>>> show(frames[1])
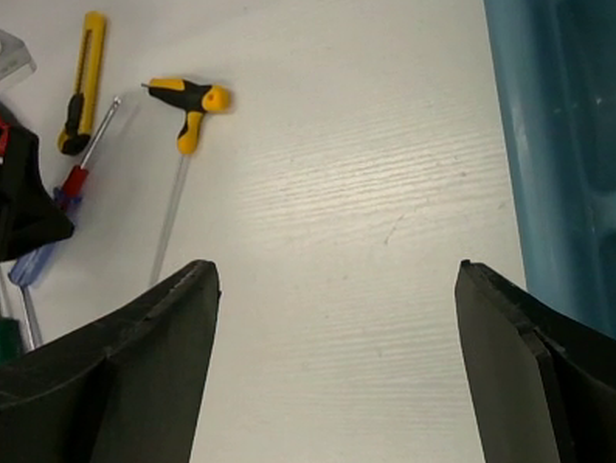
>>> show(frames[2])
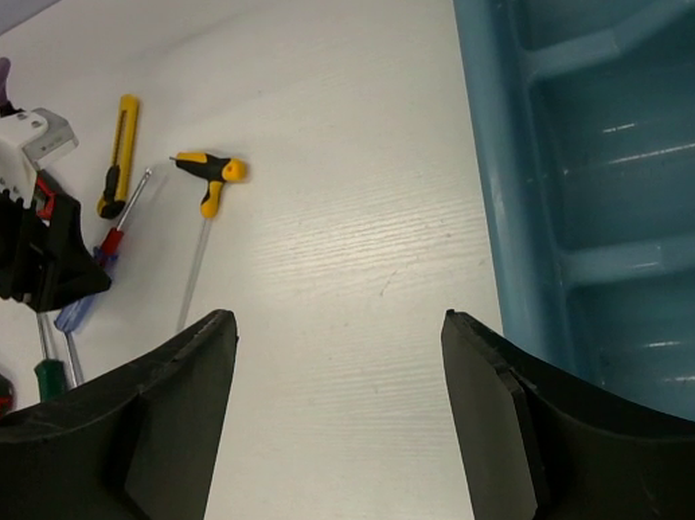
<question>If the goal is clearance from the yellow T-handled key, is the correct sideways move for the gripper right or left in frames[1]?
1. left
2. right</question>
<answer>2. right</answer>
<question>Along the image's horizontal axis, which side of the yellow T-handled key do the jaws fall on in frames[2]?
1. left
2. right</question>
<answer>2. right</answer>
